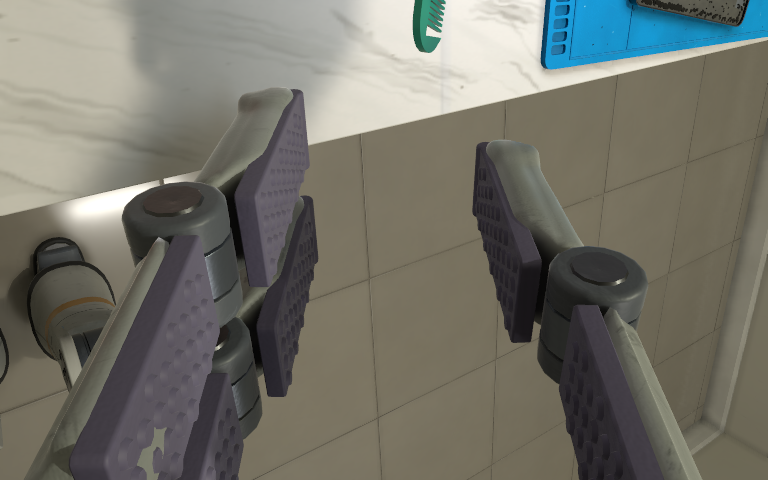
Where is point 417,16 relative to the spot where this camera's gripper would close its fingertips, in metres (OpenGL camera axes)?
(0.010, 0.072, -0.083)

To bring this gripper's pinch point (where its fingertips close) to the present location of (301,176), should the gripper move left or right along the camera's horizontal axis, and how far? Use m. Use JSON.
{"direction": "left", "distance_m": 0.019}

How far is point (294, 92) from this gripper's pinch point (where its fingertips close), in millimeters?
34

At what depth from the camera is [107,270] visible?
3.570 ft

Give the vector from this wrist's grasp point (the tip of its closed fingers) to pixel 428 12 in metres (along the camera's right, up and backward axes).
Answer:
(0.014, 0.075, -0.089)

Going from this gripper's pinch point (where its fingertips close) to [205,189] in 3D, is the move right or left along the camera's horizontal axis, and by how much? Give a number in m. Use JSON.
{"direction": "left", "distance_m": 0.029}

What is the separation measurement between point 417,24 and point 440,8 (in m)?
0.026

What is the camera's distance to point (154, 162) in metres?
0.321

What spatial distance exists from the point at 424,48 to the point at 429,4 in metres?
0.015

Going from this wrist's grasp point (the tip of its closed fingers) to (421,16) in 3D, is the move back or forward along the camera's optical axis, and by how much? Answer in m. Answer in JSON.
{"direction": "forward", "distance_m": 0.084}

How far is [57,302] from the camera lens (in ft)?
2.919

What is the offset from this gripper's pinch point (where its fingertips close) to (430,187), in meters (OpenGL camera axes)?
(0.104, 0.115, -1.308)

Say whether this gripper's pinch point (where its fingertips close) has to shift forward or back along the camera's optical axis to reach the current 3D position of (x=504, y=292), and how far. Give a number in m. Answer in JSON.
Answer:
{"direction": "back", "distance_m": 0.018}

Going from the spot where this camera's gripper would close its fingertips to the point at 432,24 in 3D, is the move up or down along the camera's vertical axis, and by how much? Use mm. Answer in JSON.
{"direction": "up", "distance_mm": 74}

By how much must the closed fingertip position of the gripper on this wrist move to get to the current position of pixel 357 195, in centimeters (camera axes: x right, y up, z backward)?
(-5.8, 8.9, -119.9)

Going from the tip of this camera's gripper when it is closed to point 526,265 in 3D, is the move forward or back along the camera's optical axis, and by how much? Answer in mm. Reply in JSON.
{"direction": "back", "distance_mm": 30}

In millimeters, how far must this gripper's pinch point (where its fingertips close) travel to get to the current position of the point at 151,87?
221

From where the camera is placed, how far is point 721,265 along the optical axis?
240.3 cm

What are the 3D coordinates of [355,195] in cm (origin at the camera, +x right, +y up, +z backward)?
(-6.0, 9.3, -132.9)
